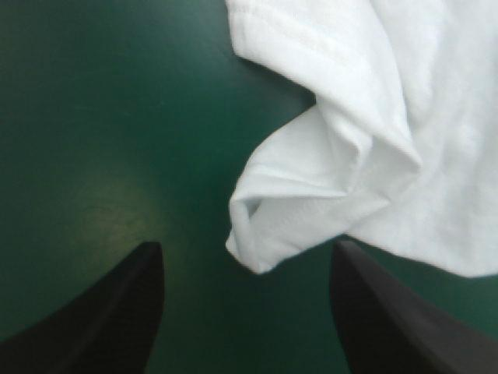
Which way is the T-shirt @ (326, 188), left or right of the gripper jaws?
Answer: right
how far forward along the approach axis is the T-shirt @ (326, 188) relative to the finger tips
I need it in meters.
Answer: 0.040
